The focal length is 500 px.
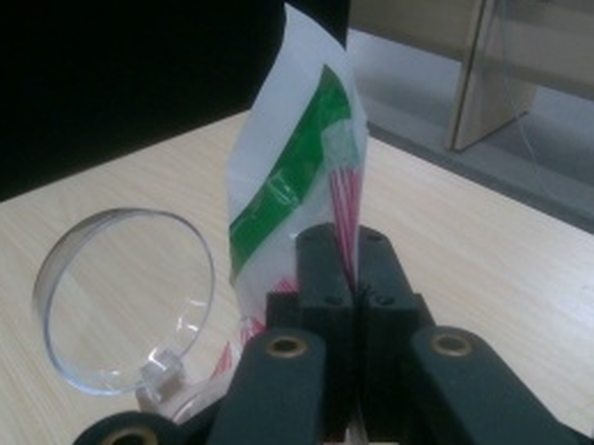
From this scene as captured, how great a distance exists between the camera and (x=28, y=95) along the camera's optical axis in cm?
85.1

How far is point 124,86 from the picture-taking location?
38.20 inches

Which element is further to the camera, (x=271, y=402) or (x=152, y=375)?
(x=152, y=375)

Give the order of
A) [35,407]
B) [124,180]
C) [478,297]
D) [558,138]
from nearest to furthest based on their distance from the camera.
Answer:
[35,407] < [478,297] < [124,180] < [558,138]

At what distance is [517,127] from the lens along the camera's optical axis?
7.028 ft

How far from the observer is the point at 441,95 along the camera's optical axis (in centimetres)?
238.1

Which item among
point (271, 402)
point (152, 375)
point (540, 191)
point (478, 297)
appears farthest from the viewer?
point (540, 191)

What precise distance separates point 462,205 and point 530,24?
4.455 feet

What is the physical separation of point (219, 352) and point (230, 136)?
0.335m

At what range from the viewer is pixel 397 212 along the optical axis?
0.503 metres

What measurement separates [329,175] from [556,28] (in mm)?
1728

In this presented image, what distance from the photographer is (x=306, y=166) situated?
12.7 centimetres

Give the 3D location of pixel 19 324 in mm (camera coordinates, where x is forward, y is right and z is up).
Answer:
(381, -215, -79)

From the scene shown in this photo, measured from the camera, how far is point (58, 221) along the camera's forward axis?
0.484 metres

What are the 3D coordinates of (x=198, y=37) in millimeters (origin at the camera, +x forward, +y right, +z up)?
(1065, -210, 394)

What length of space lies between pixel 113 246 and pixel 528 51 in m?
1.737

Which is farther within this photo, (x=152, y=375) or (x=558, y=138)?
(x=558, y=138)

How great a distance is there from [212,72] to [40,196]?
682 mm

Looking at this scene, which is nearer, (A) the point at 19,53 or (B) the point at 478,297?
(B) the point at 478,297

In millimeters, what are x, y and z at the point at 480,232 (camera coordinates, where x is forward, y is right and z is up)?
(479, 176, -10)

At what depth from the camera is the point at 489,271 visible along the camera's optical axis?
0.434 meters

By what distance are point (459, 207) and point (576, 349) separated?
0.185 m

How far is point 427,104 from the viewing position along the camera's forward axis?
7.546ft
